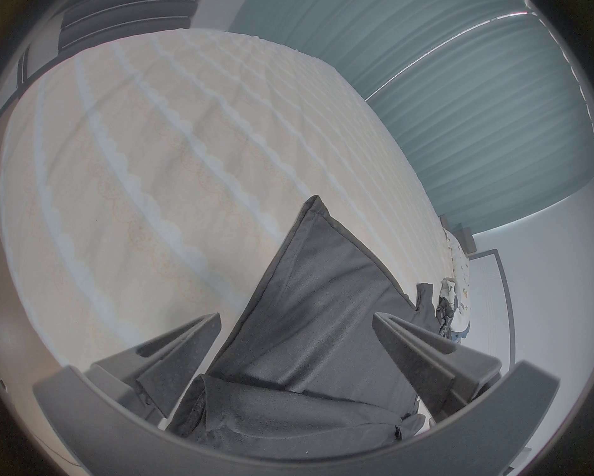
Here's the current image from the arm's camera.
Q: Could you check if pixel (163, 235) is closer to the camera than 0.06 metres? True or false?
A: False
Q: Would pixel (208, 118) be more than 0.3 metres from the camera in this shot? True or false?
A: False
Q: Pixel (413, 173) vs pixel (265, 371), which is nearer the lens? Tell me briefly.
A: In the comparison between pixel (413, 173) and pixel (265, 371), the closer to the camera is pixel (265, 371).
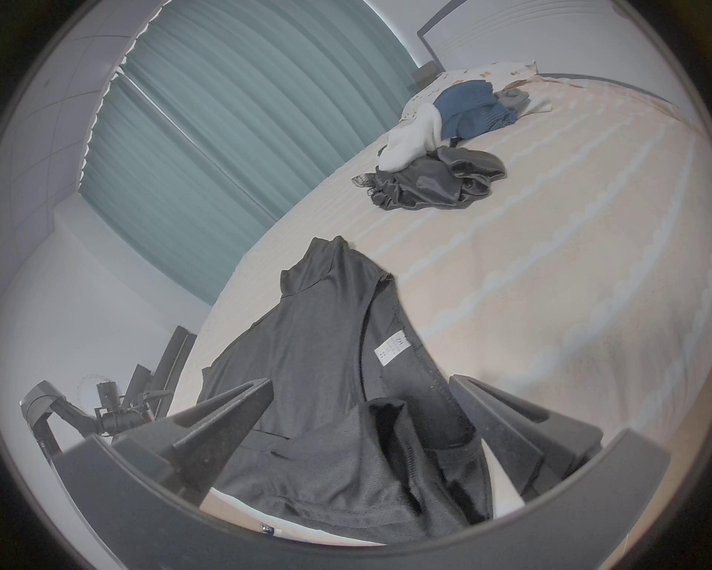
Q: Could you check if pixel (329, 376) is closer to the camera than 0.5 metres? True or false?
A: True
Q: Would pixel (389, 366) be more than 0.07 metres from the camera in this shot? True or false?
A: True
Q: Pixel (520, 281) vs pixel (300, 256), which is nearer the lens? Tell me briefly.
A: In the comparison between pixel (520, 281) and pixel (300, 256), the closer to the camera is pixel (520, 281).
